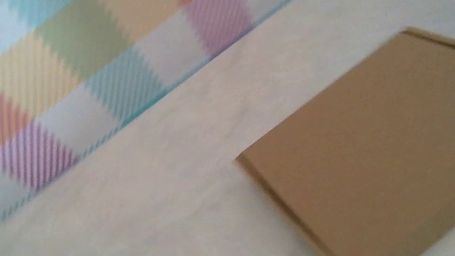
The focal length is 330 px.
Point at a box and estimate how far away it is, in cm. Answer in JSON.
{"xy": [374, 166], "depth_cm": 23.5}
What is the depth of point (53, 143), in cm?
48.3
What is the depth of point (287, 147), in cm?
27.9
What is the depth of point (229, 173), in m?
0.347
